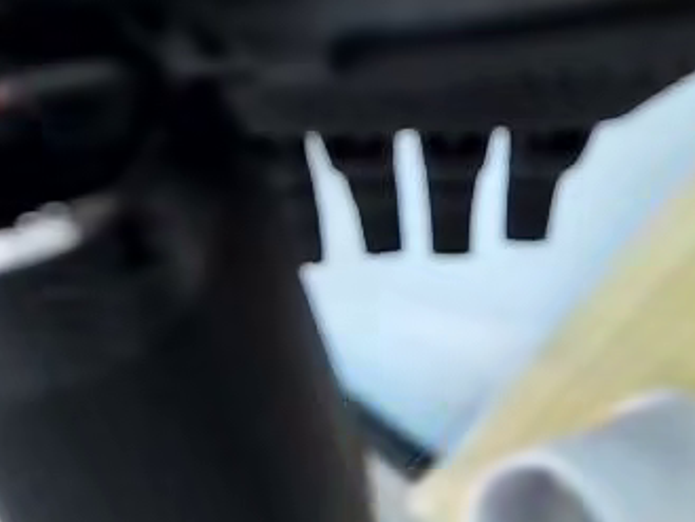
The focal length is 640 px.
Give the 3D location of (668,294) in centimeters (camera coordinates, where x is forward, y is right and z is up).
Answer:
(29.9, 16.2, -1.7)

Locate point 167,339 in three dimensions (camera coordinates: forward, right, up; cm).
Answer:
(6.4, -1.7, -0.7)

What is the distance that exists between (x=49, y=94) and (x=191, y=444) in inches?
1.42

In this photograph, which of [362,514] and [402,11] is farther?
[362,514]

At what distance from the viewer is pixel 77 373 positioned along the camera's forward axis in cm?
6.3

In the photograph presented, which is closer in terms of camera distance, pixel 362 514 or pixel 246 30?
pixel 246 30

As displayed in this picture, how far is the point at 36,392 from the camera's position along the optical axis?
0.208 ft

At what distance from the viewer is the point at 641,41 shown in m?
0.05

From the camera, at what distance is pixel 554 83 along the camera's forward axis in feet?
0.20

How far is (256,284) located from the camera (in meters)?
0.07

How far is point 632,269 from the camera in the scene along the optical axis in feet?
1.01

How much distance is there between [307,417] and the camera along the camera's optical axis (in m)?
0.08

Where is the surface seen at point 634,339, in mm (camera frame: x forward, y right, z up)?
(316, 152, -42)

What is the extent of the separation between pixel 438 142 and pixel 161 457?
57 mm

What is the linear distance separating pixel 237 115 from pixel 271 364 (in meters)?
0.03

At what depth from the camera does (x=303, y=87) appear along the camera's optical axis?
0.206 ft

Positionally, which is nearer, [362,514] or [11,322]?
[11,322]

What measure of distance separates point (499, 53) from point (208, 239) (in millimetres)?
33

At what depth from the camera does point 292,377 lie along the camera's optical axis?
0.240 ft
